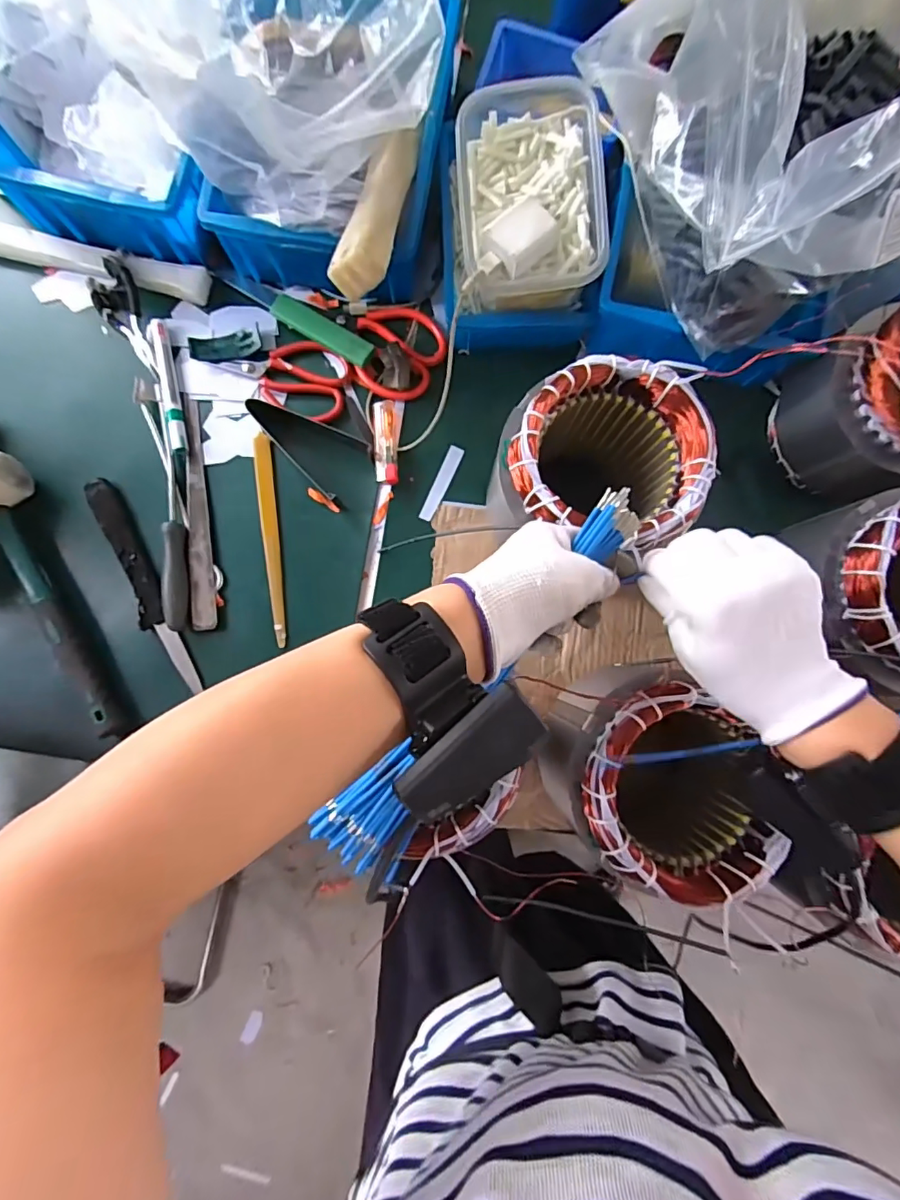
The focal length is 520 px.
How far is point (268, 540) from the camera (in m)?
0.51
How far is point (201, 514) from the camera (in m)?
0.51
